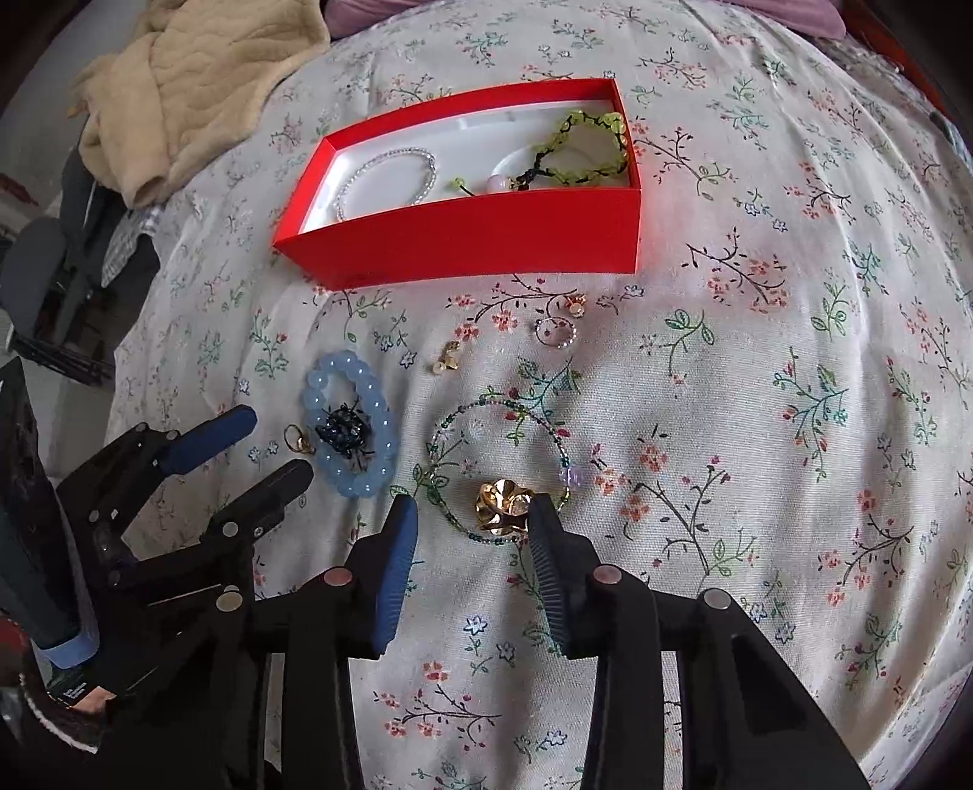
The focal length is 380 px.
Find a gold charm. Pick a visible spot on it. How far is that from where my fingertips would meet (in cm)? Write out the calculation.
Where the fingertips would meet: pixel (478, 514), depth ≈ 12.9 cm
Gold charm: pixel (502, 503), depth ≈ 14.8 cm
Forward = object depth − fingertip depth = 14.8 − 12.9 = 1.9 cm
Right of the fingertips ≈ 0.9 cm
Down from the fingertips ≈ 0.1 cm
Straight-line distance = √(forward² + right² + down²) = √(1.9² + 0.9² + 0.1²) = 2.1 cm
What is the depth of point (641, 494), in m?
0.130
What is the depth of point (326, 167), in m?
0.187
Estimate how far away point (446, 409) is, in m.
0.167
